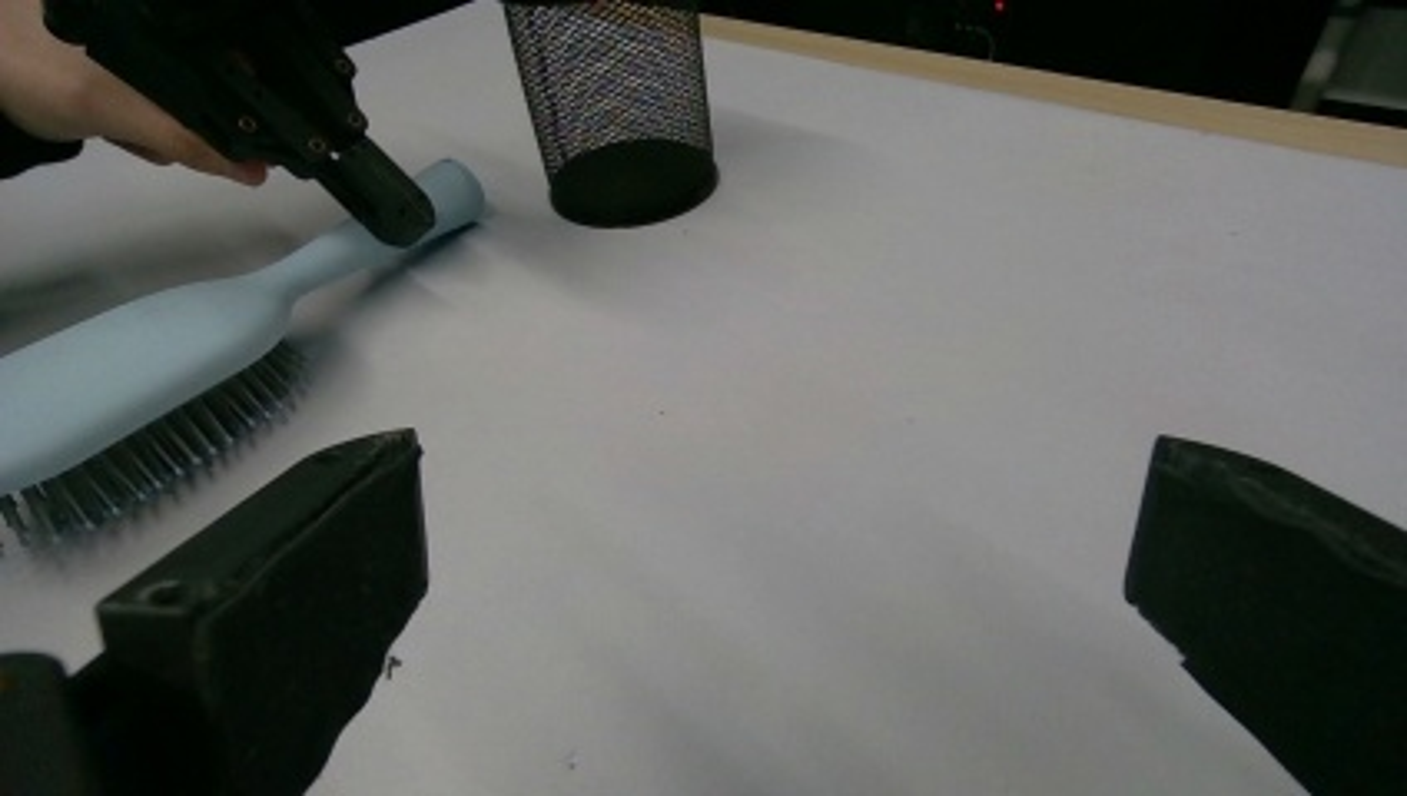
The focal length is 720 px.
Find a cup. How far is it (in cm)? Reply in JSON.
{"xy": [608, 54], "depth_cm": 28.1}
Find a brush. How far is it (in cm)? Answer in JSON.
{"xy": [137, 389], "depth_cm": 22.2}
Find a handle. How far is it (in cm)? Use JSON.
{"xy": [343, 253], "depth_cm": 28.9}
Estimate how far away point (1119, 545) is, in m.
0.180
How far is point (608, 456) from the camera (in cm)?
22.4
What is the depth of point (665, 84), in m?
0.299
